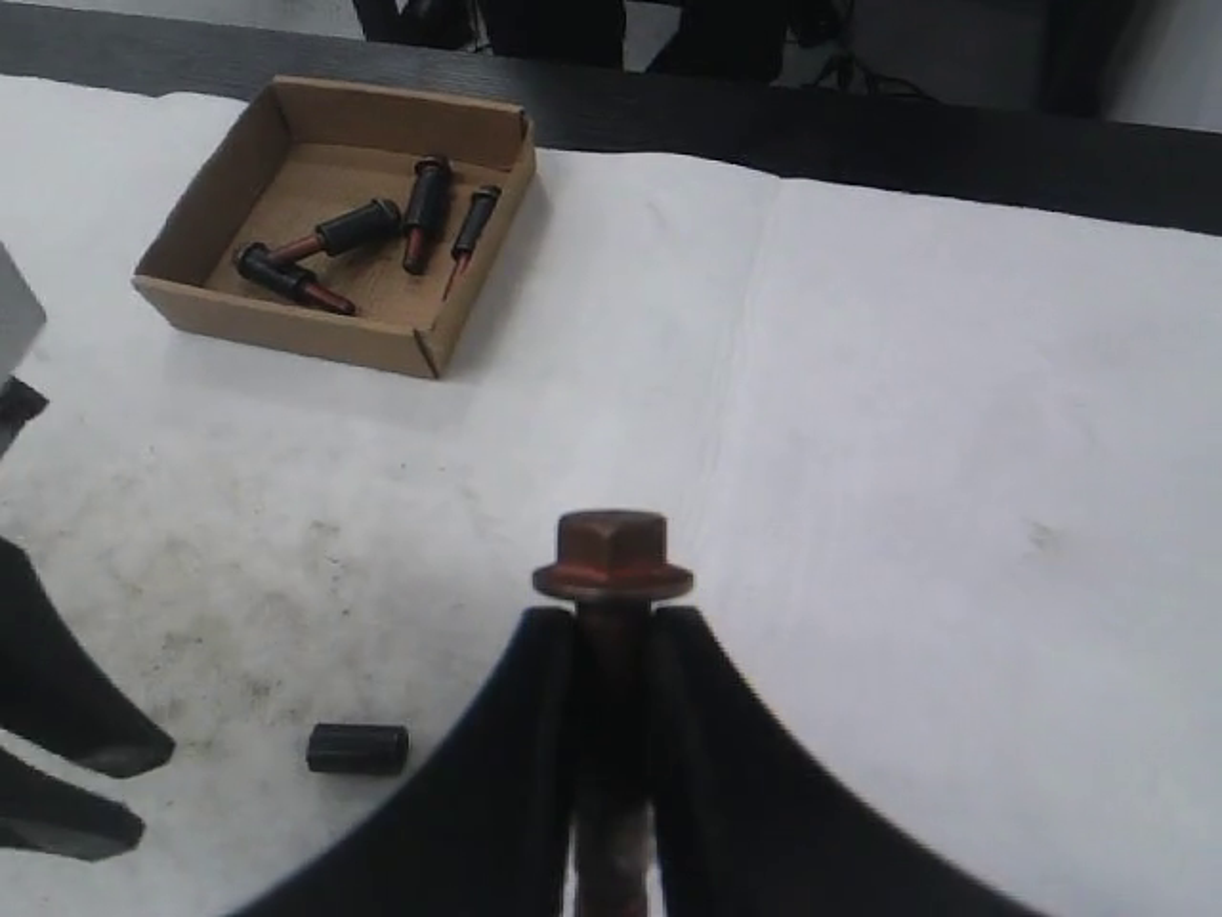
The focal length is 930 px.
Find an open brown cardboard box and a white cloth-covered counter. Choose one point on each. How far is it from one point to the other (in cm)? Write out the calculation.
Open brown cardboard box: pixel (287, 323), depth ~ 44.7 cm
White cloth-covered counter: pixel (955, 476), depth ~ 40.4 cm
Offset in the image plane ~ 31.0 cm
Depth offset = 44.7 - 40.4 = 4.3 cm
Total distance = sqrt(offset in the image plane**2 + depth offset**2) = sqrt(31.0**2 + 4.3**2) = 31.3 cm
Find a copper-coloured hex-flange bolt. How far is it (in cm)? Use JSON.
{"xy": [613, 553], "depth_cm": 11.3}
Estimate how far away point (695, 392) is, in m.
0.44
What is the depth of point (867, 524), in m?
0.40
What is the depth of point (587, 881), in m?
0.11
